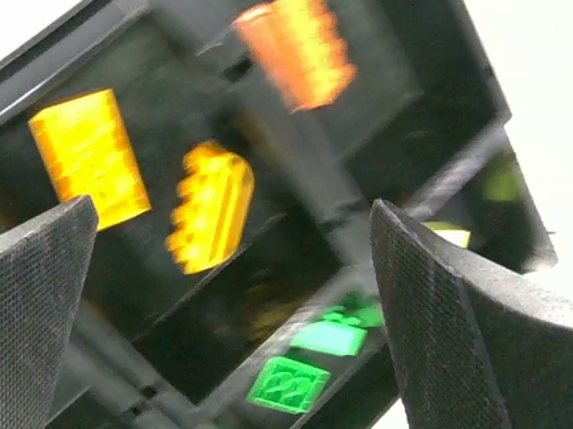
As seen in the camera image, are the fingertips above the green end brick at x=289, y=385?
Yes.
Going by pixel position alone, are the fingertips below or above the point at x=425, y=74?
The fingertips appear below the point at x=425, y=74 in the photo.
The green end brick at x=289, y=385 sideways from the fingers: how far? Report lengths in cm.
It comes to 3.1 cm right.
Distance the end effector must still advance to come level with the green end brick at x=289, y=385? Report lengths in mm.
Around 13 mm to go.
